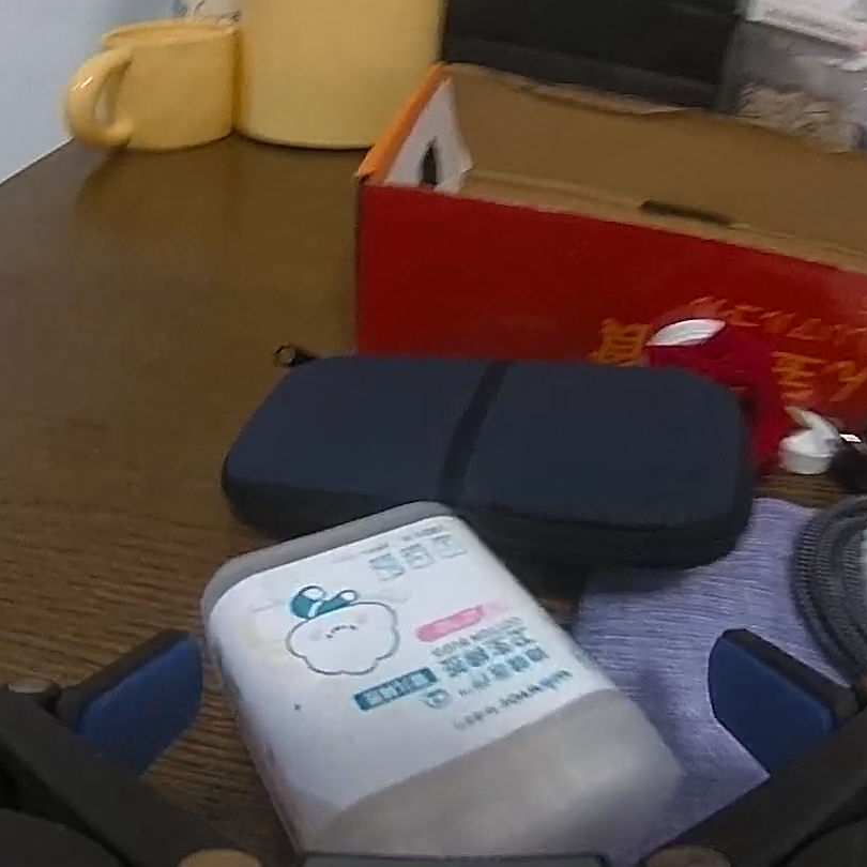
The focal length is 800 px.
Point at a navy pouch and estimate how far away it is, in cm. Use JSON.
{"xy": [559, 461], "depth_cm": 19.6}
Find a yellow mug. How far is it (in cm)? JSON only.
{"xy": [154, 85], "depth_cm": 46.1}
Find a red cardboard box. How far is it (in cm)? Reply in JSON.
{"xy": [529, 219], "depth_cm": 25.6}
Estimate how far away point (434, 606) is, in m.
0.153
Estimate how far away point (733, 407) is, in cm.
20.9
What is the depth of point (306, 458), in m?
0.209
